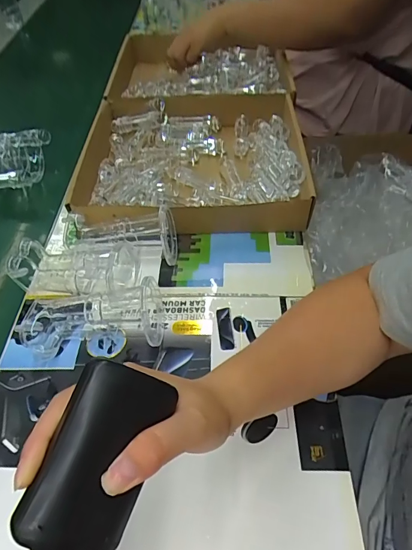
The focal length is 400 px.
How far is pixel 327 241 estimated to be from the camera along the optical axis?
0.737 metres

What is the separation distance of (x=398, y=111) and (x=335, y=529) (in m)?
0.891

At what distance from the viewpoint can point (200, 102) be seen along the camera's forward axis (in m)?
0.680

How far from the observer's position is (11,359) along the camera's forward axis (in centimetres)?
41.5

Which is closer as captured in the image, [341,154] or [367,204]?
[367,204]

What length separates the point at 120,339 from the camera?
0.418 m

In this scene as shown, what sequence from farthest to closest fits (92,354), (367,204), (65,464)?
(367,204), (92,354), (65,464)

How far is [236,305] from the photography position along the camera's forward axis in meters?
0.450

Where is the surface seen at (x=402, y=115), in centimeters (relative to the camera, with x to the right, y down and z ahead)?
(45.3, -36.9, 92.3)

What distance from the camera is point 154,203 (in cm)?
51.5

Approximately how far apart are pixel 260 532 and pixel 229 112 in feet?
1.996

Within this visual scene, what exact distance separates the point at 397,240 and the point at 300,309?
44.2 centimetres

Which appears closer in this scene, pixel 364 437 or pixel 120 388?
pixel 120 388

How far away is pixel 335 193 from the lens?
2.723ft

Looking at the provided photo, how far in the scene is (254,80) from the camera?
724 millimetres

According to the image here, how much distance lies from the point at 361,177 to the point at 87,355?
0.587 metres

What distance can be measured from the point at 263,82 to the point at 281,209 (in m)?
0.368

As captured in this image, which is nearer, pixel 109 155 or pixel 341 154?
pixel 109 155

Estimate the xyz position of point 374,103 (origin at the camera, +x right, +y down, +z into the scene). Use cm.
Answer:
(36.4, -37.0, 86.1)

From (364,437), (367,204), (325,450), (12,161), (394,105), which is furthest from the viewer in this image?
(394,105)

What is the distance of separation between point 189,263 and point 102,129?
30.0 cm

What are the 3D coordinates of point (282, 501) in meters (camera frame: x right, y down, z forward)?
(0.062, 0.182, 0.320)

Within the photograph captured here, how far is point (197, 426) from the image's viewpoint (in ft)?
0.714
